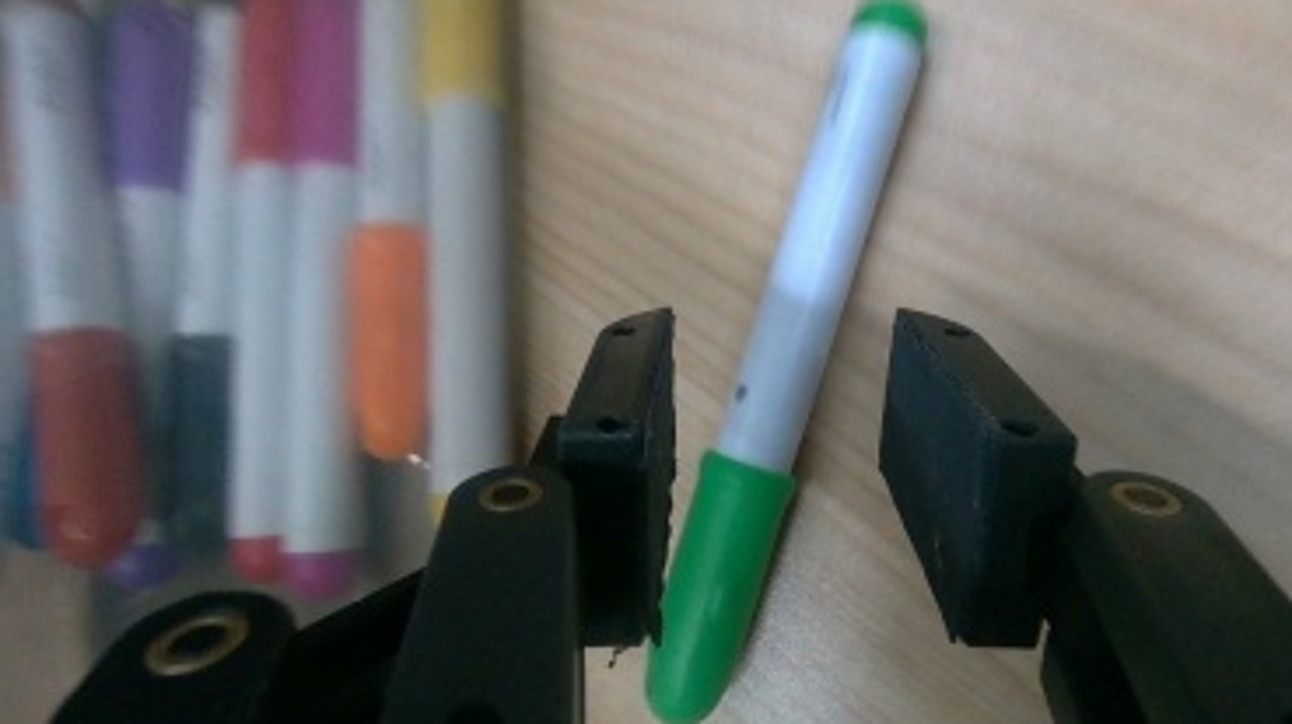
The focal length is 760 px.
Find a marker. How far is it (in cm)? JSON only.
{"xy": [747, 484], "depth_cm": 13.1}
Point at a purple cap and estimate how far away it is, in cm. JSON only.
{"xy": [152, 22], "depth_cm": 18.1}
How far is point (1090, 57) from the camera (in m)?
0.138
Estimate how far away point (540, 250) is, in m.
0.167
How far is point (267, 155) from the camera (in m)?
0.169
